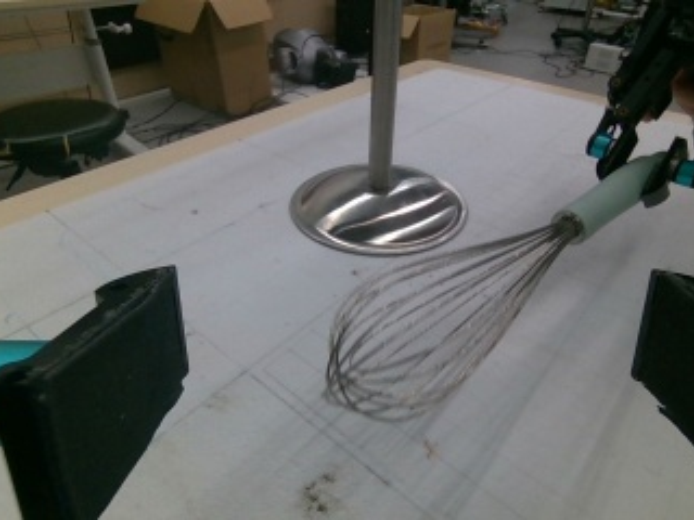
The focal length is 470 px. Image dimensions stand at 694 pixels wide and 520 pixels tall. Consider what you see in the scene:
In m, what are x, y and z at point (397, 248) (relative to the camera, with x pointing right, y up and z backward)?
(0.038, 0.009, -0.348)

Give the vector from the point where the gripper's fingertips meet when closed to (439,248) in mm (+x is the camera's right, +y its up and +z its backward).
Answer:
(56, 17, -241)

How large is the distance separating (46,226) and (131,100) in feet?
7.951

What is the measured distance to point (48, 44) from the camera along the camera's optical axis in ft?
5.826

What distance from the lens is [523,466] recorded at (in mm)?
214

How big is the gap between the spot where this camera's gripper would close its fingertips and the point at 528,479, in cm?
15.0

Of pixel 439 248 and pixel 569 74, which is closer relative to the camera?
pixel 439 248

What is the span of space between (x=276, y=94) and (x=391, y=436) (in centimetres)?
243.2

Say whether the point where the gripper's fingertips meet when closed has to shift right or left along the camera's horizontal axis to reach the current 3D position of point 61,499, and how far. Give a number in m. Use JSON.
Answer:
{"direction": "left", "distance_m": 0.047}

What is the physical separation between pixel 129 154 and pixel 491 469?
1.912 m

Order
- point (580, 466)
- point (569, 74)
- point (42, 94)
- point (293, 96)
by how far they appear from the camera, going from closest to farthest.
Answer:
1. point (580, 466)
2. point (42, 94)
3. point (293, 96)
4. point (569, 74)

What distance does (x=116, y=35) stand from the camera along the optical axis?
2316mm

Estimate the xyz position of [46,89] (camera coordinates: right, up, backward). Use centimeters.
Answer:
(-109.1, 62.0, -173.6)

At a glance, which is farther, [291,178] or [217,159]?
[217,159]

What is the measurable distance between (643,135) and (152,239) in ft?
1.784

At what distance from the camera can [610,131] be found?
0.992ft

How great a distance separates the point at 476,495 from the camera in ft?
0.670

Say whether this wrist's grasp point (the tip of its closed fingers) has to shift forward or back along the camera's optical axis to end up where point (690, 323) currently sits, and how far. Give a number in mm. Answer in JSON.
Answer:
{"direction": "back", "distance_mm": 38}

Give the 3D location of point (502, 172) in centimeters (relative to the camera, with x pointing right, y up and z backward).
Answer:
(15.2, 8.6, -45.6)

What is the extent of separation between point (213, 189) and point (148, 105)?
231.6 cm

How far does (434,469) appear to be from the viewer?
21.4 centimetres

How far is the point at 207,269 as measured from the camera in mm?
334

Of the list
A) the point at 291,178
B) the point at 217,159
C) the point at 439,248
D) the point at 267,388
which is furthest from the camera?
the point at 217,159

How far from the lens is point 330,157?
0.481 metres

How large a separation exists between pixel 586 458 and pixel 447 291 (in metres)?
0.129

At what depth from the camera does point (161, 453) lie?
0.222 m

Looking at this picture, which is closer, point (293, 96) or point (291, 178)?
point (291, 178)
